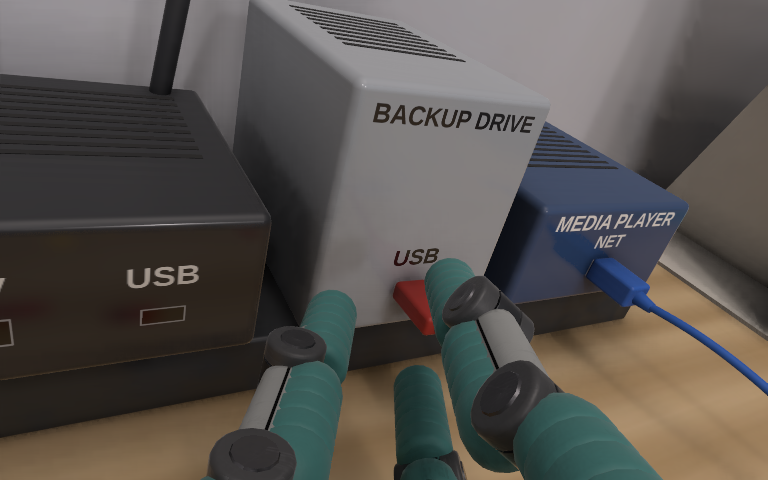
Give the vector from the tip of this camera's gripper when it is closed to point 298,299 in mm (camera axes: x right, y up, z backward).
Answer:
(-41, 7, -63)

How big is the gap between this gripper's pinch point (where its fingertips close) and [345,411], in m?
0.088

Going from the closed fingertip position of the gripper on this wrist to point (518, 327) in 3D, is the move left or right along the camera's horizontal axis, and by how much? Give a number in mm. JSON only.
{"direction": "right", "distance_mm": 24}

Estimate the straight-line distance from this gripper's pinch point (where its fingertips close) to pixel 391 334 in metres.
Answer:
0.094

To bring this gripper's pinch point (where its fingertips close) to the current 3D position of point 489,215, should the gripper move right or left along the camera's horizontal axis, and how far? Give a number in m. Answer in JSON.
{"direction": "right", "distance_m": 0.041}

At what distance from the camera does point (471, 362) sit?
0.109 m

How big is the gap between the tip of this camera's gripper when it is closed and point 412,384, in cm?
1.5

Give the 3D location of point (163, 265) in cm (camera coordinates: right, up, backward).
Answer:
(-7.2, -0.8, -17.7)

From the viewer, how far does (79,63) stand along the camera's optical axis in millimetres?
284

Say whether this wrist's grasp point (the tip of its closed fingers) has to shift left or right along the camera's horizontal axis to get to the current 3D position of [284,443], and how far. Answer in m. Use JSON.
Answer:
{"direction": "left", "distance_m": 0.023}

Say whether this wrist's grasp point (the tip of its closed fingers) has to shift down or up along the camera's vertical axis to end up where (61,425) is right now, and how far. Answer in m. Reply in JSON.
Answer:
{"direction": "down", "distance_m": 0.036}

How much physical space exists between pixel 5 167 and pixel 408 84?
0.132 meters

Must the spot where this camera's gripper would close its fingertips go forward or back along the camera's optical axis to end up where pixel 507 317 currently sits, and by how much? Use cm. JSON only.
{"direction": "back", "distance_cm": 4.3}

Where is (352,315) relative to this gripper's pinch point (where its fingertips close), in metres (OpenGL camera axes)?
(-0.014, 0.009, 0.000)

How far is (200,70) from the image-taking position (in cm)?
31.4

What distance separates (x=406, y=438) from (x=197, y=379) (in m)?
0.106

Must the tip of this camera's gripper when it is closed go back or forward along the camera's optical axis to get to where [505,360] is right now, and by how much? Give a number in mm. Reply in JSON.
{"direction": "back", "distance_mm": 61}

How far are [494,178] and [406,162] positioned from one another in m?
0.046

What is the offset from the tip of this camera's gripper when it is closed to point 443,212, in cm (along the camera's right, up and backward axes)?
(1.9, 4.3, -5.9)

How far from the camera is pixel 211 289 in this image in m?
0.191
